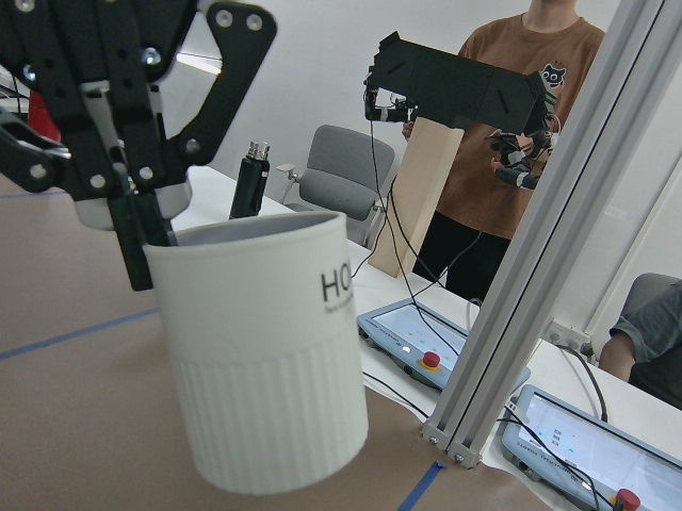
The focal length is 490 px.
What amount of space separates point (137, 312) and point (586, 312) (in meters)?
2.144

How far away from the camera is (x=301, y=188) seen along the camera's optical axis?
257.5 cm

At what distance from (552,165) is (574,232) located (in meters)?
0.064

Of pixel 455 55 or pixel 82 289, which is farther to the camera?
pixel 455 55

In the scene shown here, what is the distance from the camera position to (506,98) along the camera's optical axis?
1.048 metres

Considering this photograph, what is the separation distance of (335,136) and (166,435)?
2.227 m

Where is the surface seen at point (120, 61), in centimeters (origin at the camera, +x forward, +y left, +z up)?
(18.2, 8.2, 7.1)

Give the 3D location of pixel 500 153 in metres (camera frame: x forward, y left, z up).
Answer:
(1.442, -0.462, 0.293)

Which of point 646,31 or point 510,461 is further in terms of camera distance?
point 510,461

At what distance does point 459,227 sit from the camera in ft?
5.174

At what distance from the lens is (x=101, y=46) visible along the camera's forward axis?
179mm

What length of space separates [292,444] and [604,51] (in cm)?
40.2

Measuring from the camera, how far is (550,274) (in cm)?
46.1

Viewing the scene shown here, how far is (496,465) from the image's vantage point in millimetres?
728

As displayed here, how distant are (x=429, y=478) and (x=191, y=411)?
390 millimetres

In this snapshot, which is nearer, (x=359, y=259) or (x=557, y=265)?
(x=557, y=265)

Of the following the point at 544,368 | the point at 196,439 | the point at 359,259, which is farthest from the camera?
the point at 359,259

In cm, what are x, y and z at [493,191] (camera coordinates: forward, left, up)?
(149.7, -46.0, 19.1)

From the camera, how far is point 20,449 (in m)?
0.412

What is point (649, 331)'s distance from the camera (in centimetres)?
134.9

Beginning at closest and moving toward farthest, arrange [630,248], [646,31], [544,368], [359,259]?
[646,31] < [544,368] < [359,259] < [630,248]

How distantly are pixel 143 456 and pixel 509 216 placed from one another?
1309 mm

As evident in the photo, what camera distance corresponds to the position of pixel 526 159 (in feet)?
4.293
